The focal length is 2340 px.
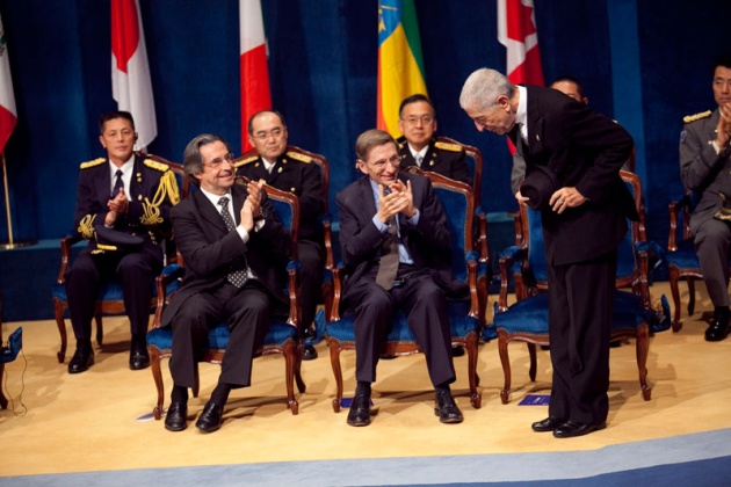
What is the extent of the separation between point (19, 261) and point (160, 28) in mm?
2007

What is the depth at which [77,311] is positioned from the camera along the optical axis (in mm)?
13484

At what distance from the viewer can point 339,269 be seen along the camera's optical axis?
37.5 ft

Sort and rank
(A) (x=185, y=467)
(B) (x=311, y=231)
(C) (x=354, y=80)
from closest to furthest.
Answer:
(A) (x=185, y=467) < (B) (x=311, y=231) < (C) (x=354, y=80)

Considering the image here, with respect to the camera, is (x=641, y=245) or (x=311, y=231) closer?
(x=641, y=245)

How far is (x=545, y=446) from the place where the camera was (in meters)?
9.52

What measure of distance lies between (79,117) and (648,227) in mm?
4174

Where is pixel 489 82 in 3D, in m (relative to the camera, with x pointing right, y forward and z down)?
(0.48, 9.05, -0.62)

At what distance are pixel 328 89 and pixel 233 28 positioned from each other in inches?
32.1

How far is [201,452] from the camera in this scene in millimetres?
10094

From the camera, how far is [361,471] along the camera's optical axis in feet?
30.1

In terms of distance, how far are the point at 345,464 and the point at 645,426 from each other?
137 cm

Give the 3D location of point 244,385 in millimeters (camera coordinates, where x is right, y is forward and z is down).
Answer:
(-557, 10727, 653)

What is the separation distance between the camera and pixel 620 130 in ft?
30.0

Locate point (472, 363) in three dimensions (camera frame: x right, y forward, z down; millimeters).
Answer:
(494, 10750, 553)

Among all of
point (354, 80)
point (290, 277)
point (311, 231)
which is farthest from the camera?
point (354, 80)

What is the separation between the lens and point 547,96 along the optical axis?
362 inches

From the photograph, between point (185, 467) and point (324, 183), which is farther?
point (324, 183)

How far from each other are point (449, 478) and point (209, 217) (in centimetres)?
300

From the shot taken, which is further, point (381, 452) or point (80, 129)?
point (80, 129)

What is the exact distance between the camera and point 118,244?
532 inches

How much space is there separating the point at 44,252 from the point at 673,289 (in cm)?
488

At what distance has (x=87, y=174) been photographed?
14.2m
